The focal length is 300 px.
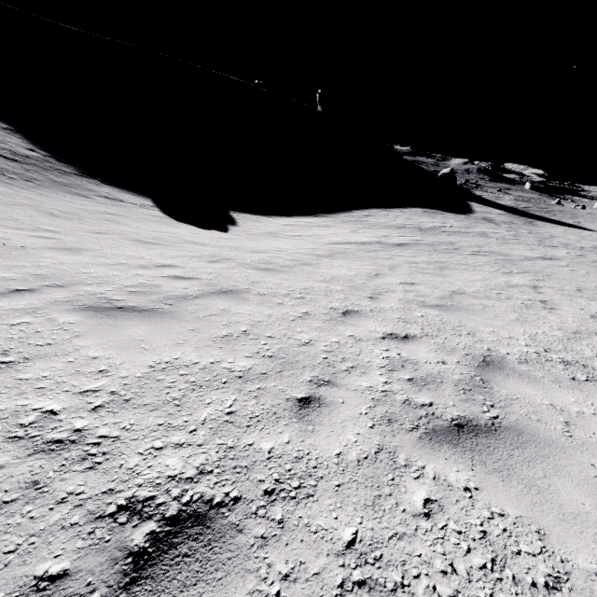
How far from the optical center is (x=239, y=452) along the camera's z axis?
2025 millimetres

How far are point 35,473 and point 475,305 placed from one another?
7416 mm

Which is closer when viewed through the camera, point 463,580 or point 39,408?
point 463,580

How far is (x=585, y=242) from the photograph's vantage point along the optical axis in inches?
1113

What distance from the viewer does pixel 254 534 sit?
1.58m

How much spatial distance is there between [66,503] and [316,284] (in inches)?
225

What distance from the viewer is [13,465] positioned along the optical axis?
5.53 ft

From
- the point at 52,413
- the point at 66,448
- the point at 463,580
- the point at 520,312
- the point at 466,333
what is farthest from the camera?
the point at 520,312

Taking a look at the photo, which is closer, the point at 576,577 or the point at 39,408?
the point at 576,577

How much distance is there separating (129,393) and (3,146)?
26.9 meters

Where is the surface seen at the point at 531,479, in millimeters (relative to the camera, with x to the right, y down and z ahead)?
(1701, 1326, 2182)

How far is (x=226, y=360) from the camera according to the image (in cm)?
312

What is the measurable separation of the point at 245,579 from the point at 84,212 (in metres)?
14.3

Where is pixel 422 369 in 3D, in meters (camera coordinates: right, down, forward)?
(1.47, 0.85, 3.54)

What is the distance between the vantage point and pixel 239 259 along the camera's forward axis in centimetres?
838

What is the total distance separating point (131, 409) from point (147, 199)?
71.5 feet

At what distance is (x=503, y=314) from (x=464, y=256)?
944cm

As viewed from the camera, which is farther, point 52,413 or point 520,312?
point 520,312

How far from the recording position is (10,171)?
15.7m

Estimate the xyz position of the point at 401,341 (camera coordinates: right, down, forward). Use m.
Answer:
(1.48, 0.62, 4.30)

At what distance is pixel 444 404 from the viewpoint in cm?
290

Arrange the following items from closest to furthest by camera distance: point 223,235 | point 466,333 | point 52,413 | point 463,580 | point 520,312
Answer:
point 463,580, point 52,413, point 466,333, point 520,312, point 223,235

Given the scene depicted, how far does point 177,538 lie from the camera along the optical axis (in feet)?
4.91
